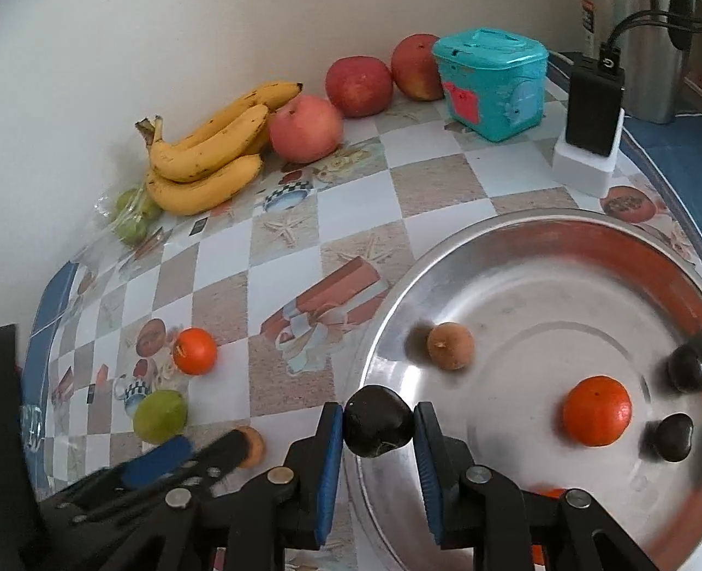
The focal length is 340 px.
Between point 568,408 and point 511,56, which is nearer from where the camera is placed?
point 568,408

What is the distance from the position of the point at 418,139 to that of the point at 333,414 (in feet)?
0.877

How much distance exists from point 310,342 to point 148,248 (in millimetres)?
296

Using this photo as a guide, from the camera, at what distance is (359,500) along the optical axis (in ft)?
0.440

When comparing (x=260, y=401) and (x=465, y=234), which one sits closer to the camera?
(x=465, y=234)

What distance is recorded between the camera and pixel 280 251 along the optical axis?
274 mm

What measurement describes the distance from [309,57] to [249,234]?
0.249 metres

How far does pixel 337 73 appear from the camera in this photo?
0.310m

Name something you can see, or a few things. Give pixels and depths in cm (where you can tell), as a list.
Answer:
- plain pale wall (158,32)
- black charger (593,110): 15.8 cm
- checked tablecloth (430,179): 25.8 cm
- teal box (491,82): 20.8 cm
- steel flask (631,32)

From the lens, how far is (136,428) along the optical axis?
8.13 inches

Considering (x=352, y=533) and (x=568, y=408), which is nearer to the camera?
(x=568, y=408)

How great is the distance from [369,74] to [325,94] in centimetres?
10.4

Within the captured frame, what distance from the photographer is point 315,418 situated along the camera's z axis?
19.7cm

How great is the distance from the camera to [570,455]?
0.133 m

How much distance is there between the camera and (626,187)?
0.640 feet

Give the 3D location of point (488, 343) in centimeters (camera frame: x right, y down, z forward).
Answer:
(8.0, 3.3, 18.1)

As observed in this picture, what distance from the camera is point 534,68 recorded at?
0.197 meters

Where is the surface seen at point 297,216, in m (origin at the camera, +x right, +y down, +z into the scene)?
(-0.047, -0.061, 0.289)
